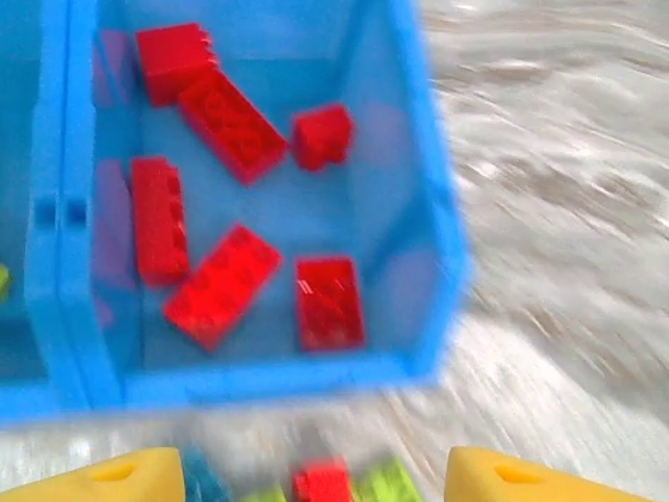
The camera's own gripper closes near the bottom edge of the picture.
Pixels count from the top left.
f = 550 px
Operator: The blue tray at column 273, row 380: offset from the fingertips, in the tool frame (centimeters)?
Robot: left: 1.7, down: 7.8, forward: 13.1
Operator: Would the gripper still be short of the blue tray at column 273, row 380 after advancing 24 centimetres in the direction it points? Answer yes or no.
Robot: No
